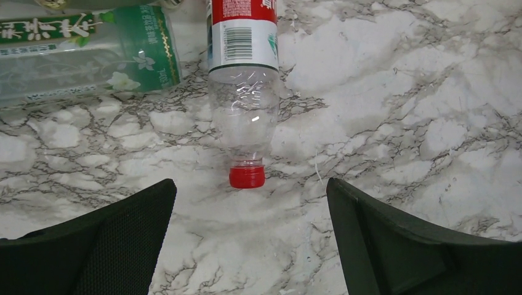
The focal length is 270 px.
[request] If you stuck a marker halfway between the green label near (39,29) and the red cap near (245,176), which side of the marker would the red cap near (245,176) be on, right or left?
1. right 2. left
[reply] 1
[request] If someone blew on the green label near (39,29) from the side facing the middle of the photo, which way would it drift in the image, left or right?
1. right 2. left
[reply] 2
